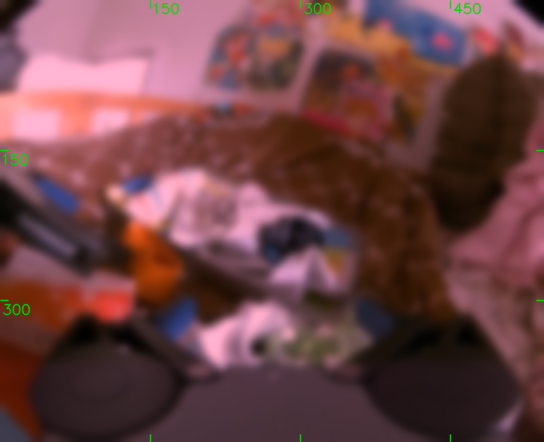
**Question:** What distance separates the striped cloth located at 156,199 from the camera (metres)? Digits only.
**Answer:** 0.327

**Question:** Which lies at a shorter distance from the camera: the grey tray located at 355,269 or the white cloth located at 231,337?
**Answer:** white cloth

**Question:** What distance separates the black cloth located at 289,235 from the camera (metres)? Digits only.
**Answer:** 0.330

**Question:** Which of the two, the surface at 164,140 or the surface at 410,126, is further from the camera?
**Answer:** surface at 410,126

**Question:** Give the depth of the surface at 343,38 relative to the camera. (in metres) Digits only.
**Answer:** 0.849

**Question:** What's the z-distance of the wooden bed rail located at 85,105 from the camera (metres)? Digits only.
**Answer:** 0.461

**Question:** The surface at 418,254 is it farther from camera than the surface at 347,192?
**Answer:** no

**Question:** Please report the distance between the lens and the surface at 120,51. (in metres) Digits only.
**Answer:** 1.220

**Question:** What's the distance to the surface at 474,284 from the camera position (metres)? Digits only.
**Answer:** 0.304

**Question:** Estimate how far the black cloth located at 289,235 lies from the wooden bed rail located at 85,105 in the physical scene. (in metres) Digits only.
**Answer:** 0.644

